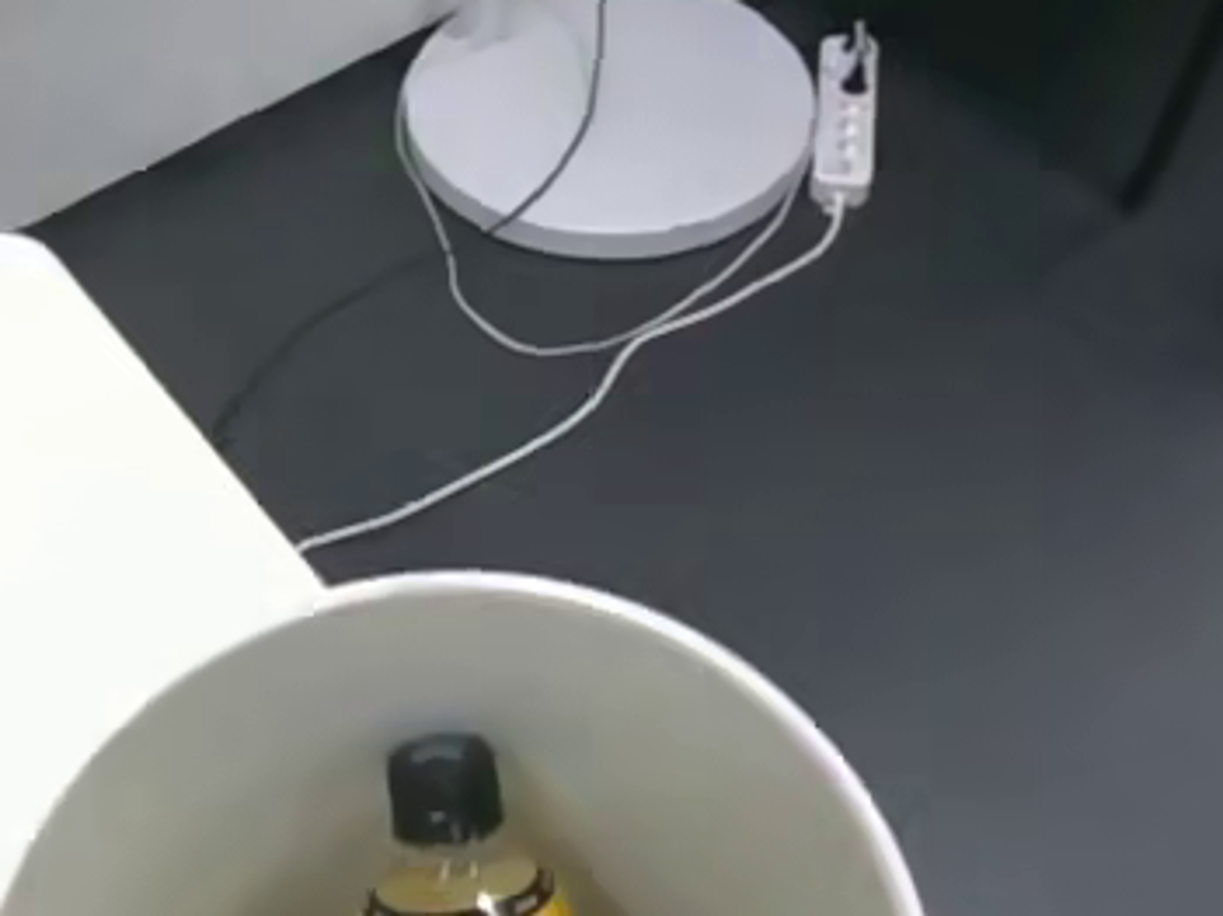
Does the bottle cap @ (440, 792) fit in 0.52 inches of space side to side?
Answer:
no
